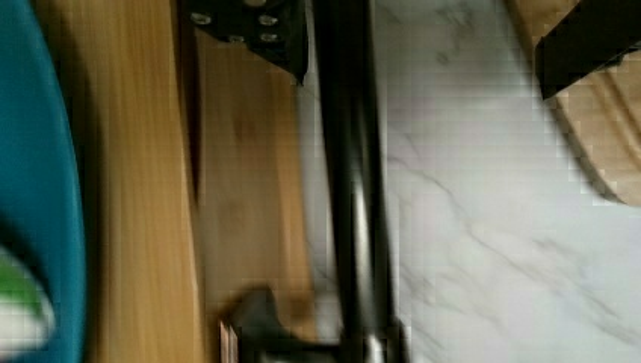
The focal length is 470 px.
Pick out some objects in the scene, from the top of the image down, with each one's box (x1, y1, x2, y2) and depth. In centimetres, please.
wooden cutting board: [505, 0, 641, 206]; 21.4 cm
blue bowl: [0, 0, 86, 363]; 13.2 cm
wooden cutting board: [33, 0, 313, 363]; 13.8 cm
green and white object: [0, 248, 54, 361]; 12.2 cm

